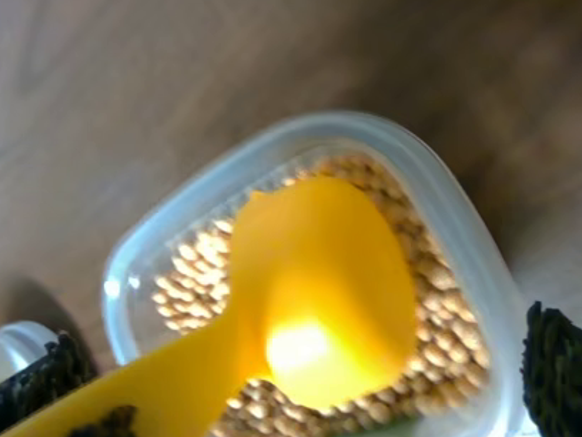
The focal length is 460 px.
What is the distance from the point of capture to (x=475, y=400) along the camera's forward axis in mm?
136

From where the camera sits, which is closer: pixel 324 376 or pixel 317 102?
pixel 324 376

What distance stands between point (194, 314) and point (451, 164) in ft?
0.420

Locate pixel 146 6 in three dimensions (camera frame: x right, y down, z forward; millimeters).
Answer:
(-86, -126, 270)

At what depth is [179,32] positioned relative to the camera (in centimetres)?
25.8

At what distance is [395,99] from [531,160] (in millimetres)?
59

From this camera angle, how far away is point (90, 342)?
0.347 metres

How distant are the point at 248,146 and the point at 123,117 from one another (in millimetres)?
175

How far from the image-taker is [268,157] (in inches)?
5.91

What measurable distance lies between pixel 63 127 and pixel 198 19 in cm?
14.7

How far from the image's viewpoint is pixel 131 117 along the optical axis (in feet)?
0.951

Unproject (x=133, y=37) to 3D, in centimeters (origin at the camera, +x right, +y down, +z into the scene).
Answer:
(-9.7, -11.1, 28.0)

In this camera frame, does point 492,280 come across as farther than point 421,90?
No

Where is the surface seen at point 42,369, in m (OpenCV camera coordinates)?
(-0.045, 0.027, 0.084)

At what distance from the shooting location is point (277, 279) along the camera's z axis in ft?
0.400

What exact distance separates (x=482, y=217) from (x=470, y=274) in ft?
0.237

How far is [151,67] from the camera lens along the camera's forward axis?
27.4 cm

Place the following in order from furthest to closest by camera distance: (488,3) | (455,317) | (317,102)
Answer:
(317,102) → (488,3) → (455,317)

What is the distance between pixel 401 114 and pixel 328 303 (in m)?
0.109

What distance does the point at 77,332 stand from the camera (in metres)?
0.356

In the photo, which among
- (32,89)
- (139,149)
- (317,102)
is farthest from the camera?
(32,89)

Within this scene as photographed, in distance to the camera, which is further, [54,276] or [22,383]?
[54,276]

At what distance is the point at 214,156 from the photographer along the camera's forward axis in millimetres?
256
